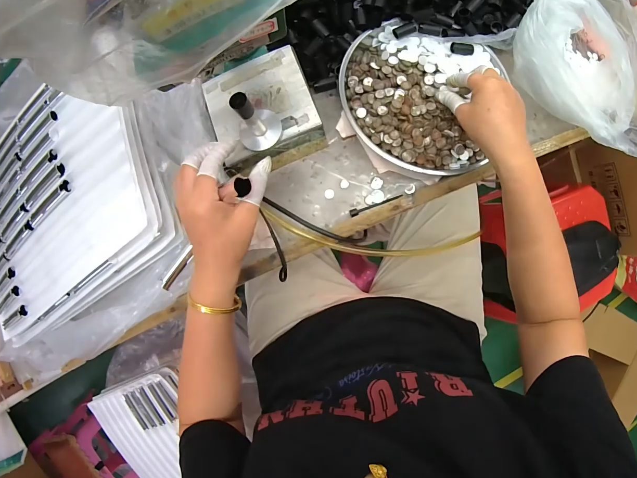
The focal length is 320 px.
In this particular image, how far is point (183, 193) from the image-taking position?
276mm

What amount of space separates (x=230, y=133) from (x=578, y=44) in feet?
1.938

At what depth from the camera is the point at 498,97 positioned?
0.841 ft

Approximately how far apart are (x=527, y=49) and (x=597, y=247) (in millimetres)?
453

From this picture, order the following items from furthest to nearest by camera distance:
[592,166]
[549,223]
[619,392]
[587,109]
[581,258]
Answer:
1. [619,392]
2. [592,166]
3. [581,258]
4. [587,109]
5. [549,223]

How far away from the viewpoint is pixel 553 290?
266 mm

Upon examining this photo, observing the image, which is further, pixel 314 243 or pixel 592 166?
pixel 592 166

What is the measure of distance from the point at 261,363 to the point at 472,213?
1.358 ft

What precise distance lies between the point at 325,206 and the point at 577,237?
20.77 inches

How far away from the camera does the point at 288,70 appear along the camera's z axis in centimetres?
35.5

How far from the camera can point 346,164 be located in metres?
0.401

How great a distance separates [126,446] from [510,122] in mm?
968

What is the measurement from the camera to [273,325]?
47.7 centimetres

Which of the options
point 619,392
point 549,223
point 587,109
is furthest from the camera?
point 619,392

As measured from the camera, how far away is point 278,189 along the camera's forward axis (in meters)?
0.409

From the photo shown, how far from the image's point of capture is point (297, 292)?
19.82 inches

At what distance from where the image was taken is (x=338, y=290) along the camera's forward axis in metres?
0.505

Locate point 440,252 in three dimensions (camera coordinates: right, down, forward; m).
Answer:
(0.194, 0.021, 0.487)

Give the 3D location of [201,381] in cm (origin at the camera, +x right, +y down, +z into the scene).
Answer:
(-13.2, 14.9, 30.8)

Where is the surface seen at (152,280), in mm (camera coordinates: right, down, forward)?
(-223, 52, 385)

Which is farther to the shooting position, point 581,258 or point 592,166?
point 592,166

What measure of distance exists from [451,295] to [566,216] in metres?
0.368
